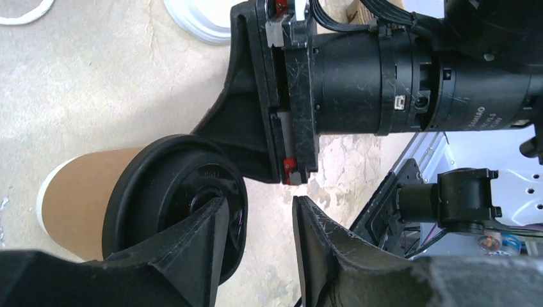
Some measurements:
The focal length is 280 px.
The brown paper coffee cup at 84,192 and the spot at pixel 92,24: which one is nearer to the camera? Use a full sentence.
Comparing the brown paper coffee cup at 84,192 and the spot at pixel 92,24, the smaller distance from the camera belongs to the brown paper coffee cup at 84,192.
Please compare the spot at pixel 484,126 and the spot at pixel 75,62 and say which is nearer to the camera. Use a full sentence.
The spot at pixel 484,126 and the spot at pixel 75,62 differ in depth, and the closer of them is the spot at pixel 484,126.
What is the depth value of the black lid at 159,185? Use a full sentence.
The estimated depth of the black lid at 159,185 from the camera is 12.2 cm.
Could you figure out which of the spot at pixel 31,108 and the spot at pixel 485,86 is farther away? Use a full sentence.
Checking the spot at pixel 31,108 against the spot at pixel 485,86, the farther from the camera turns out to be the spot at pixel 31,108.
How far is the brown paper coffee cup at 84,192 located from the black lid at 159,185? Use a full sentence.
The brown paper coffee cup at 84,192 and the black lid at 159,185 are 5.4 cm apart.
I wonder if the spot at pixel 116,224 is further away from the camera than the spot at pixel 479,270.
yes
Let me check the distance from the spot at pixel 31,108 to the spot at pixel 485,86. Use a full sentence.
From the spot at pixel 31,108 to the spot at pixel 485,86 it is 26.9 cm.
